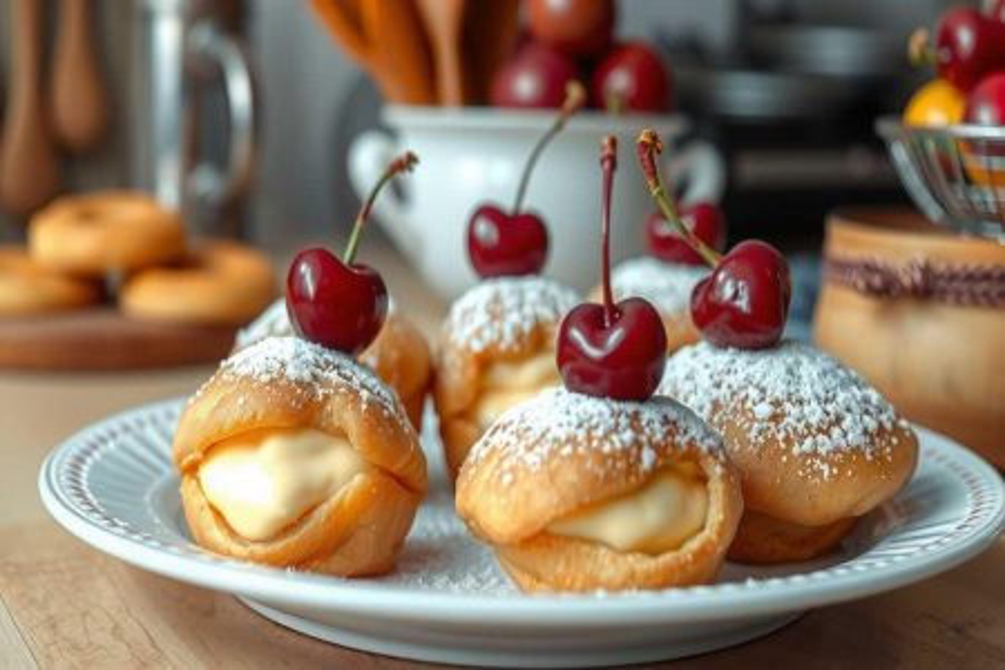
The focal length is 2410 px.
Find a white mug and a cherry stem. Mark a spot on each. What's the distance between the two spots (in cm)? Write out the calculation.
White mug: at (496, 168), depth ≈ 92.8 cm
Cherry stem: at (606, 222), depth ≈ 57.5 cm
Offset in the image plane ≈ 4.6 cm
Depth offset = 92.8 - 57.5 = 35.3 cm
Straight-line distance = √(offset in the image plane² + depth offset²) = √(4.6² + 35.3²) = 35.6 cm
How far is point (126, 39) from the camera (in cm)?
106.3
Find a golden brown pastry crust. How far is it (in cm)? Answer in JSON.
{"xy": [581, 483], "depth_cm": 55.4}
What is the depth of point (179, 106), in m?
1.093
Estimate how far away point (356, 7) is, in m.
0.979
